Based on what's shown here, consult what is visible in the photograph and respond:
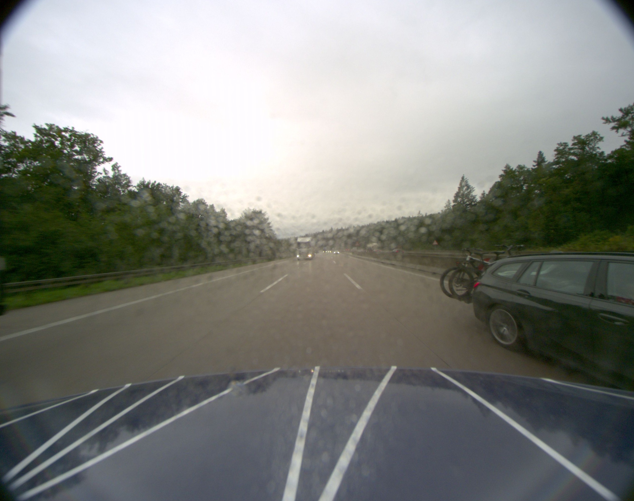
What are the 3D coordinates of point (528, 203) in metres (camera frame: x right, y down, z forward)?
(65.82, -14.63, 70.72)

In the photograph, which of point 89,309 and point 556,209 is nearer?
point 89,309

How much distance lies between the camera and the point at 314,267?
2147cm

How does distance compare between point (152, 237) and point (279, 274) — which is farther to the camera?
point (152, 237)

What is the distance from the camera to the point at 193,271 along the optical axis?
699 inches

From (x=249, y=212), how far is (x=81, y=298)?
36.5 meters

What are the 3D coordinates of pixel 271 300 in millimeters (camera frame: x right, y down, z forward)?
(-1558, 1711, 7690)

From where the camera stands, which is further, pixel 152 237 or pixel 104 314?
pixel 152 237

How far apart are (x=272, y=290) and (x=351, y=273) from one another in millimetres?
7478

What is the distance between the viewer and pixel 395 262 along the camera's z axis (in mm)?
20976

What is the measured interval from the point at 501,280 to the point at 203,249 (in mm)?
35260

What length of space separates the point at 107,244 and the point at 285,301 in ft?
45.4

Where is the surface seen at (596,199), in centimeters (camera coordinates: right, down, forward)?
(6461, -1168, 5247)

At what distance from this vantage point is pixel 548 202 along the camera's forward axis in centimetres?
4162

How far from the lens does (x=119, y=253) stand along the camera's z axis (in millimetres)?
14380

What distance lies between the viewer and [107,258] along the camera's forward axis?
14.1 metres

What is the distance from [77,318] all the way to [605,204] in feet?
355

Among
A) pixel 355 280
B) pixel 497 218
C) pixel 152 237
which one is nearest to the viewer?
pixel 355 280

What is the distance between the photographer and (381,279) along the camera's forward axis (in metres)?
11.8

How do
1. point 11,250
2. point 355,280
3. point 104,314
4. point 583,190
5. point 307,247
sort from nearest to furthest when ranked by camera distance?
point 11,250 < point 104,314 < point 355,280 < point 307,247 < point 583,190

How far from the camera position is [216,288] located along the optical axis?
10.7m

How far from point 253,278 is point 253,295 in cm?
568

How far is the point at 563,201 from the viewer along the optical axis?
4809 centimetres
